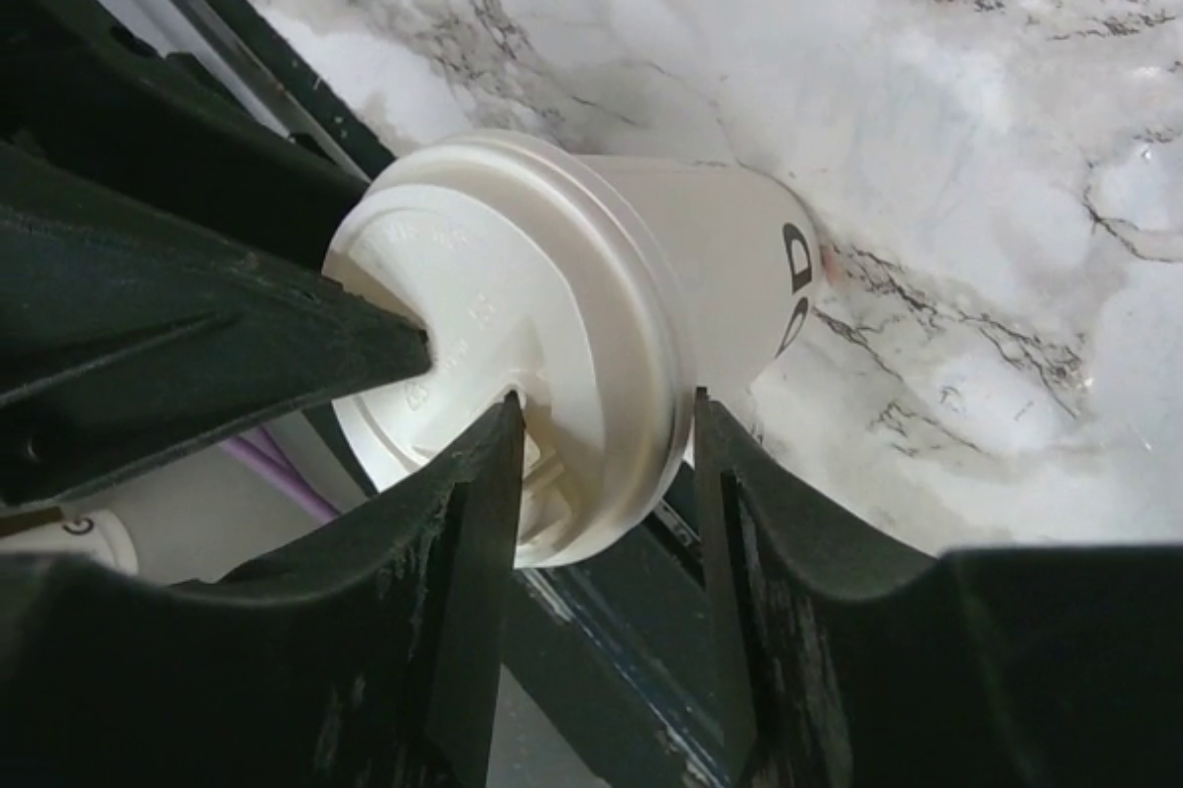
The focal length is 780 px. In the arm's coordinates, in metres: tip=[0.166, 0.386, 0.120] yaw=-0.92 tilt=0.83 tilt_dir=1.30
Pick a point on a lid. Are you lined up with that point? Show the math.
Lid: at (519, 336)
Spot straight below the gripper: (608, 420)
Gap right in the image ≈ -0.014 m
Gap up in the image ≈ 0.017 m
Image right, in the arm's axes = (cos(yaw), sin(yaw)) = (cos(-0.92), sin(-0.92)) = (0.606, -0.796)
Image up, in the arm's axes = (-sin(yaw), cos(yaw)) = (0.796, 0.606)
Move = gap right × image right + gap up × image up = -0.014 × (0.606, -0.796) + 0.017 × (0.796, 0.606) = (0.005, 0.021) m
Target = tip + move = (0.166, 0.386) + (0.005, 0.021) = (0.171, 0.407) m
Length of the move = √(0.005² + 0.021²) = 0.022 m
Lined up (within 0.02 m)? 0.022 ≥ 0.02, so no
